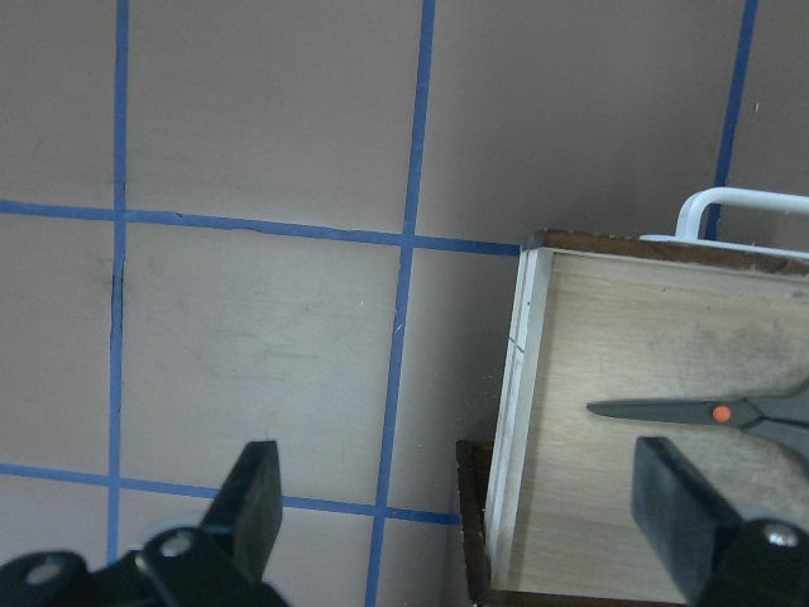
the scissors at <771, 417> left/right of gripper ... right
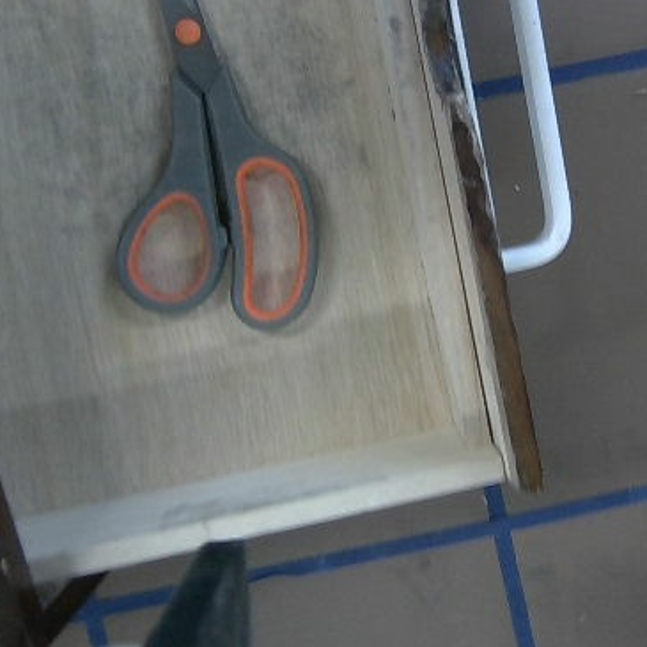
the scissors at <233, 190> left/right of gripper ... left
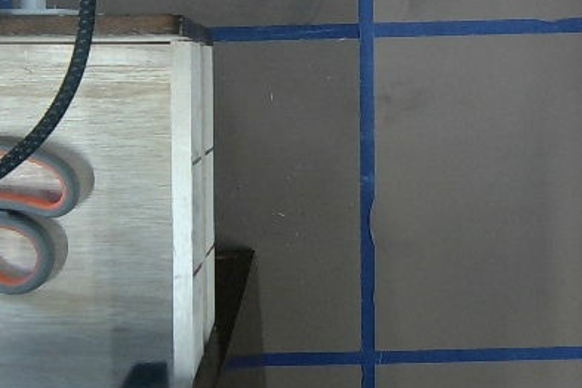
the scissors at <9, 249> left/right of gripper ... left
